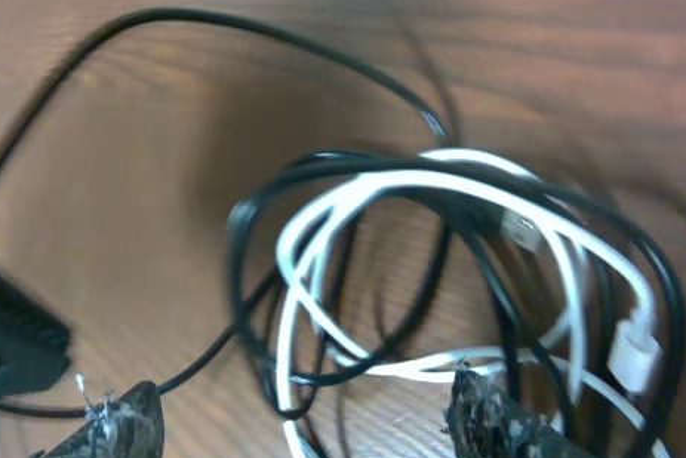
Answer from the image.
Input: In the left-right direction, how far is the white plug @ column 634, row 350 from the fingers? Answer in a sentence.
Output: For the fingers to line up with the white plug @ column 634, row 350, the hand should shift 0.092 m right.
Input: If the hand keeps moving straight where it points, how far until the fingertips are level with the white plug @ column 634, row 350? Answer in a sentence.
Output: Along where the gripper points, the separation between its tips and the white plug @ column 634, row 350 is 0.036 m.
